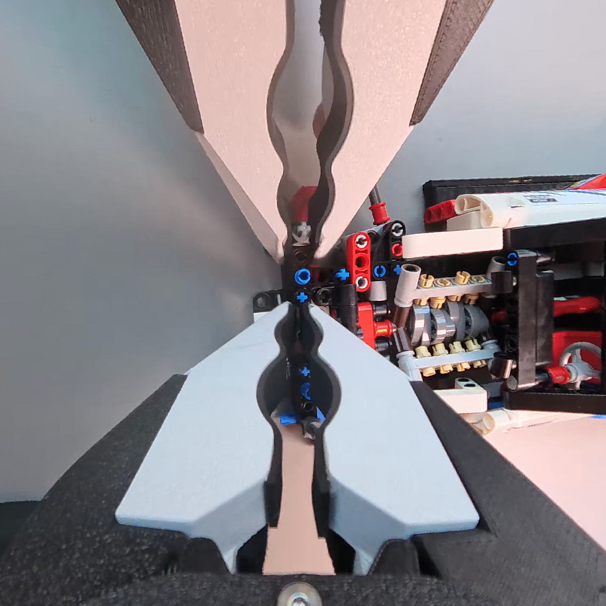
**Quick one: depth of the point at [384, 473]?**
6.9 cm

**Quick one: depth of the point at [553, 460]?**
21.3 cm

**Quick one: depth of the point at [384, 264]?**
15.3 cm

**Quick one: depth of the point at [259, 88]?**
10.6 cm

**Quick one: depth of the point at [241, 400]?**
8.6 cm

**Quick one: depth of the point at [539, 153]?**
20.3 cm

